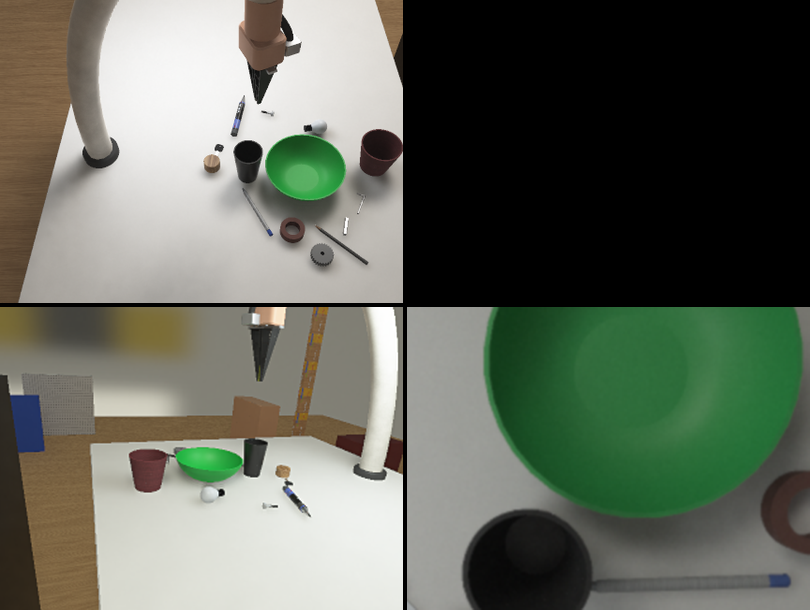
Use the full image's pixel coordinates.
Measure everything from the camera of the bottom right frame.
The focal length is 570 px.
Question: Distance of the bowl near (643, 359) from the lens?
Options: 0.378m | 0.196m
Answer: 0.378m

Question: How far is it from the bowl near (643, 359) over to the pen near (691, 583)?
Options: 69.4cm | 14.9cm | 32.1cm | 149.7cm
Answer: 14.9cm

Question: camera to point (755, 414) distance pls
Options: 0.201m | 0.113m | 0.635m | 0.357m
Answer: 0.357m

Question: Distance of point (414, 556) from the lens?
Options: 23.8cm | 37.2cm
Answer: 37.2cm

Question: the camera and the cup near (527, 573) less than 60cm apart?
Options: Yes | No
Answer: Yes

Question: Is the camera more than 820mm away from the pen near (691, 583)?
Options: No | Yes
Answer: No

